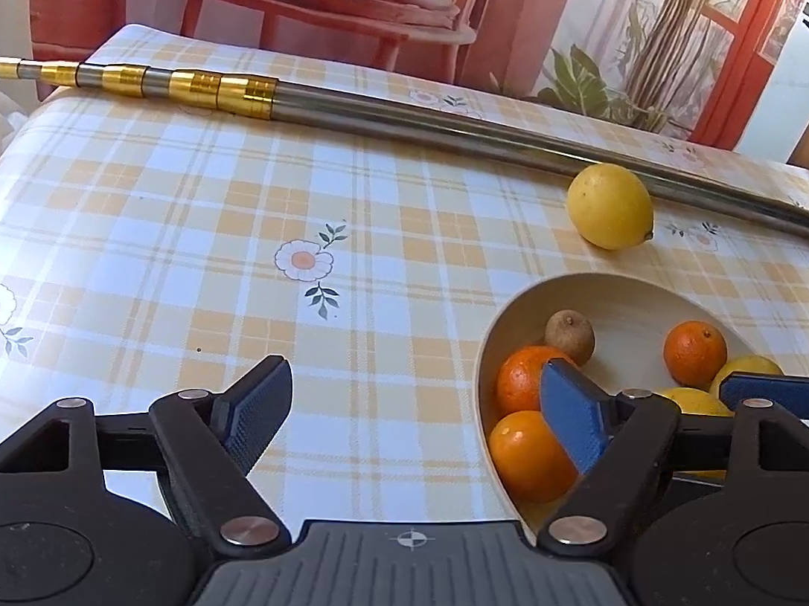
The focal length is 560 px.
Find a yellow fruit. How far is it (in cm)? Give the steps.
Position in the image: (607, 204)
Endpoints: (598, 164), (619, 248)
Span in pixels = √((619 - 598)² + (248 - 164)²) = 87 px
True span ≈ 5.7 cm
Depth = focal length · true span / span in pixels = 560 · 5.7 / 87 = 36.7 cm
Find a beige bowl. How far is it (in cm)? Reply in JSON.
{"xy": [632, 314], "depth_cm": 30.1}
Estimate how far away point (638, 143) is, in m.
0.535
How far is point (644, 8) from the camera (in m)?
0.734
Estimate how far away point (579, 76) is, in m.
0.818
